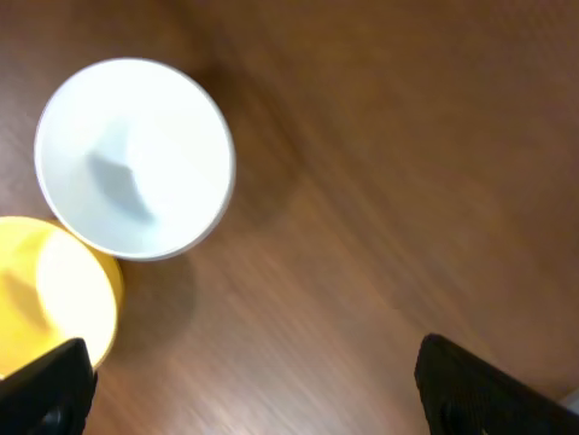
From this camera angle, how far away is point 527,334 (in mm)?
314

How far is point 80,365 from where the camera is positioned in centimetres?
8.5

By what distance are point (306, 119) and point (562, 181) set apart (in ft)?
0.621

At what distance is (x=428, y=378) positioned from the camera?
93 mm

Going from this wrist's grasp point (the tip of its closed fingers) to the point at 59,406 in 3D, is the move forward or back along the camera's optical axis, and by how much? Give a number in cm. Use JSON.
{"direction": "back", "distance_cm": 1.8}

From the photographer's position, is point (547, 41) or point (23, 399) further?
point (547, 41)

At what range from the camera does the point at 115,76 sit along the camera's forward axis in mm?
234

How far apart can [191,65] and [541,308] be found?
1.037 feet

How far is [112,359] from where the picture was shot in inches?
12.01

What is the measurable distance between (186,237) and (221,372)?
12.6cm

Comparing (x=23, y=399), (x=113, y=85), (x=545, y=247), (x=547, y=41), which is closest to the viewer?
(x=23, y=399)

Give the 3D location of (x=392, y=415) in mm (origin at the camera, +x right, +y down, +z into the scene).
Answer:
(83, 160, 323)

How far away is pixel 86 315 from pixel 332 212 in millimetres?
208

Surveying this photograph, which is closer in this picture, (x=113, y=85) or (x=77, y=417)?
(x=77, y=417)

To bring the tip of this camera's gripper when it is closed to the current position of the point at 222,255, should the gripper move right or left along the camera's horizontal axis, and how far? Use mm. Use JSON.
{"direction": "left", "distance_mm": 43}

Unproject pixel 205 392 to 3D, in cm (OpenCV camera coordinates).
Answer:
(-6.9, 14.2, 31.3)

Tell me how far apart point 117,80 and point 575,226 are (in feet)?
1.101

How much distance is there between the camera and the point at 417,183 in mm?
290

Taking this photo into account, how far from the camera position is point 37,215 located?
28.2cm

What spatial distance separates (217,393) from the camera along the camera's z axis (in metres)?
0.314

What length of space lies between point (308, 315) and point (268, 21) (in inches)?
8.47

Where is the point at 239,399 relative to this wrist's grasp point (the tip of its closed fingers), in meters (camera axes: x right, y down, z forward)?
(-0.033, 0.114, 0.221)

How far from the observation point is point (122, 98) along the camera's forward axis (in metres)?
0.252

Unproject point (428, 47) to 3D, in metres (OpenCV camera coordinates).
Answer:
(0.094, -0.116, 0.274)

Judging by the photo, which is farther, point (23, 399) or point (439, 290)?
point (439, 290)

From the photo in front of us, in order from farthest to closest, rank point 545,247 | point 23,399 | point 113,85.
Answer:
point 545,247, point 113,85, point 23,399

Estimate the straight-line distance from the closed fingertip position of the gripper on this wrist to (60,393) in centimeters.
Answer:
4.3
